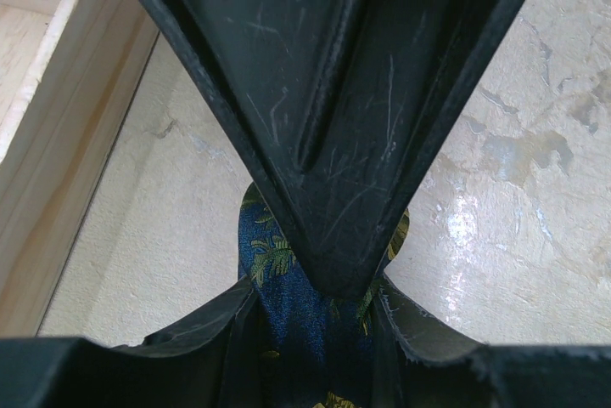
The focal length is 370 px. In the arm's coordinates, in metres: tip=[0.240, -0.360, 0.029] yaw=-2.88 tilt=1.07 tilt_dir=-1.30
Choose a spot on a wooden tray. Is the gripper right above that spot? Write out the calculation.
Wooden tray: at (64, 48)
Spot straight below the gripper: (321, 266)
Error right in the image ≈ -0.098 m
Error up in the image ≈ 0.079 m
Image right, in the arm's axes = (cos(yaw), sin(yaw)) = (cos(-2.88), sin(-2.88)) = (-0.966, -0.259)
Image up, in the arm's axes = (-sin(yaw), cos(yaw)) = (0.259, -0.966)
Move = error right × image right + error up × image up = -0.098 × (-0.966, -0.259) + 0.079 × (0.259, -0.966) = (0.115, -0.051) m
New position = tip + move = (0.240, -0.360) + (0.115, -0.051) = (0.355, -0.411) m
Length of the move = √(0.115² + (-0.051)²) = 0.126 m
Lined up (within 0.02 m)? 0.126 ≥ 0.02, so no
